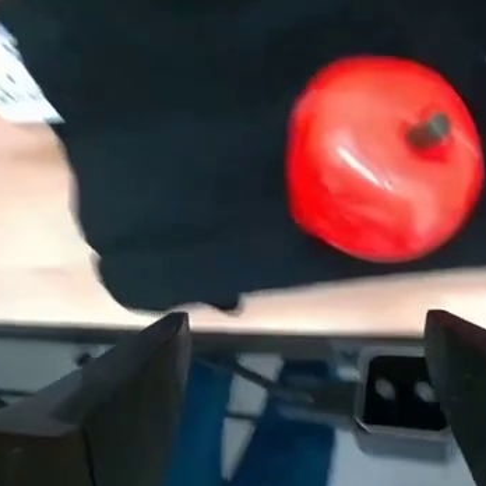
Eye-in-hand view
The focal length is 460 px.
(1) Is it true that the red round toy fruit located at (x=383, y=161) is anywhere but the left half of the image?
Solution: Yes.
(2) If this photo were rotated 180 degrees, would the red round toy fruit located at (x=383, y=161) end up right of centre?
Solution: No.
